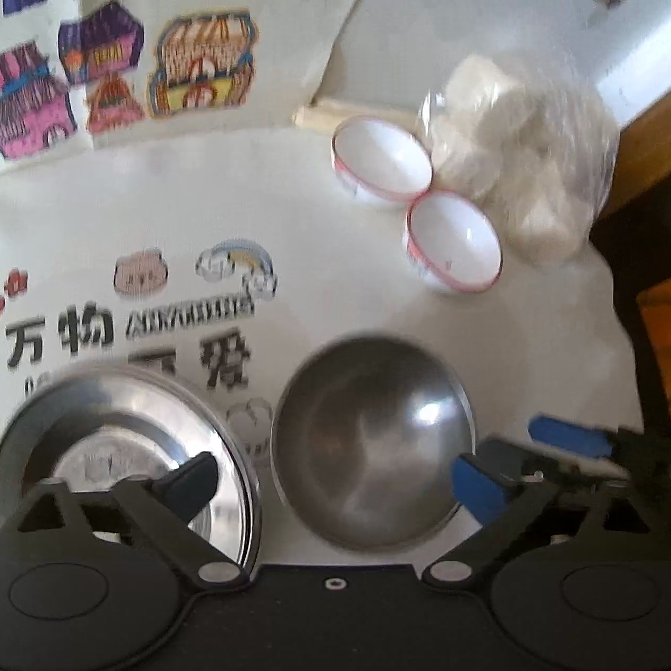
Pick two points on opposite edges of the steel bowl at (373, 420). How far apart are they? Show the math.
Real size ~ 12.4 cm
Opposite edges: (341, 546), (401, 340)
Size in pixels = sqrt((401 - 341)**2 + (546 - 340)**2) = 215 px
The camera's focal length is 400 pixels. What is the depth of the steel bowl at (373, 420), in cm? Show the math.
Depth = focal length * real size / size in pixels = 400 * 12.4 / 215 = 23.1 cm
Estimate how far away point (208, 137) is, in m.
0.290
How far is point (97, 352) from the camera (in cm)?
22.8
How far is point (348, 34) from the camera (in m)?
0.237
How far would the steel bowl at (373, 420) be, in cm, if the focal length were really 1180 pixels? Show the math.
Depth = focal length * real size / size in pixels = 1180 * 12.4 / 215 = 68.1 cm
